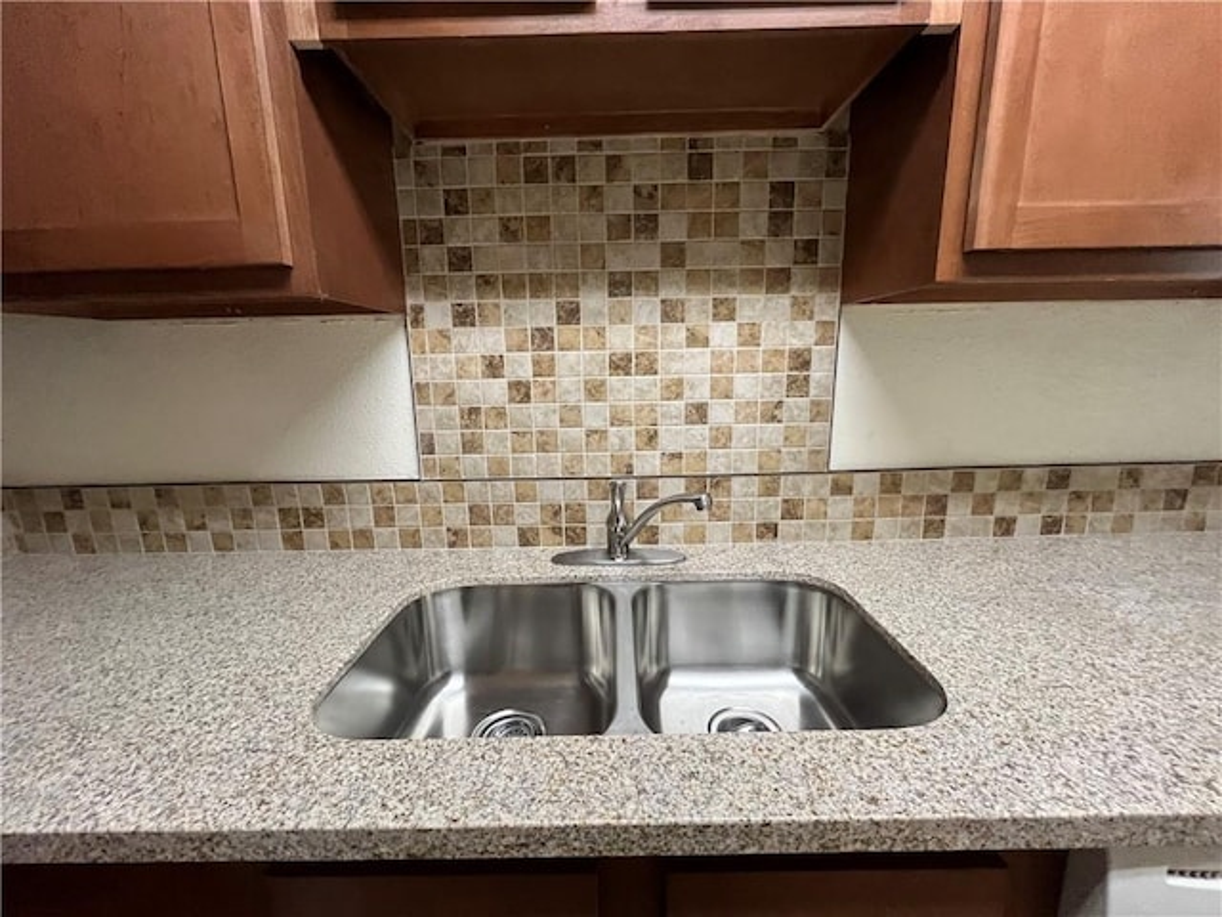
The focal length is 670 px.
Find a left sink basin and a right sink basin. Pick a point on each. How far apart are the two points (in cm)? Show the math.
Left sink basin: pixel (484, 667), depth ≈ 100.5 cm
Right sink basin: pixel (770, 661), depth ≈ 100.1 cm
Difference in the image plane ≈ 42.7 cm
Depth difference = 100.5 − 100.1 = 0.4 cm
Straight-line distance = √(difference in the image plane² + depth difference²) = √(42.7² + 0.4²) = 42.7 cm
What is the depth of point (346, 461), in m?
1.064
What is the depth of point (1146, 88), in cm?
69.5
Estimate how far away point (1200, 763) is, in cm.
60.8
